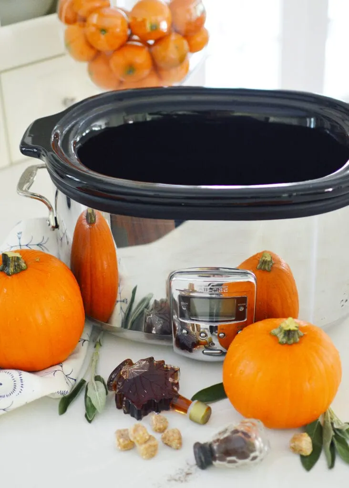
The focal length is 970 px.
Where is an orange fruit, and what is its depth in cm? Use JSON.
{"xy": [107, 28], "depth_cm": 142.5}
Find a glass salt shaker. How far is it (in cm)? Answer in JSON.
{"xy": [234, 446], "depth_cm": 92.1}
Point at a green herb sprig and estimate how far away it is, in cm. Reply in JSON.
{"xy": [90, 388], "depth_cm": 102.8}
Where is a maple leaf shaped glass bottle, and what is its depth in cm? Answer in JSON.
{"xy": [152, 390], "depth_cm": 99.5}
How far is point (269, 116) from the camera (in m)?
1.194
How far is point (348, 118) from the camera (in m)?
1.140
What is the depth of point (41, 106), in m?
1.633
